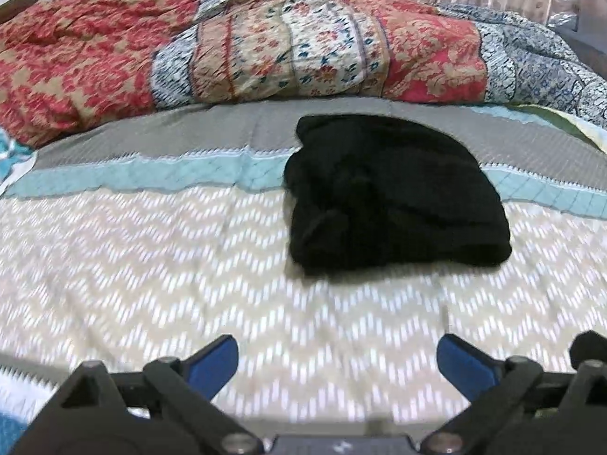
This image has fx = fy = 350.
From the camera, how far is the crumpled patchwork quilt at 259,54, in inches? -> 20.1 in
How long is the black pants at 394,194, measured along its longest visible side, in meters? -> 0.229 m
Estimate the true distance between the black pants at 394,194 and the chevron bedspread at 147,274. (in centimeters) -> 23.3 cm
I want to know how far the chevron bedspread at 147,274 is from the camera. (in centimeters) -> 28.2 cm
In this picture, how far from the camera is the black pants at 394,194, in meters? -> 0.290 m
